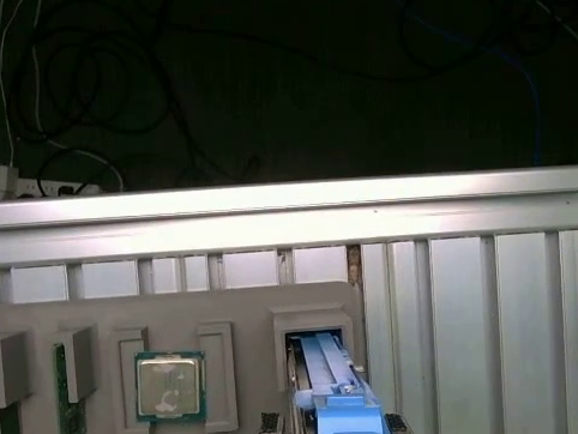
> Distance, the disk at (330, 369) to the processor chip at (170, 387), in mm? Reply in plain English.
The 3D distance between the disk at (330, 369) and the processor chip at (170, 387) comes to 113mm.
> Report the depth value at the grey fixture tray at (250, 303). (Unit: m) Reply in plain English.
The distance between the lens and the grey fixture tray at (250, 303) is 0.265m.
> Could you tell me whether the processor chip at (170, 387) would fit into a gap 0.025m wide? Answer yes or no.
no
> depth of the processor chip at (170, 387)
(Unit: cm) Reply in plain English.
Relative to the camera, the processor chip at (170, 387) sits at a depth of 25.1cm.
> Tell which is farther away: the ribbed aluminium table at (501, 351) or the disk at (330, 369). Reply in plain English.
Of the ribbed aluminium table at (501, 351) and the disk at (330, 369), the one sitting further away is the ribbed aluminium table.
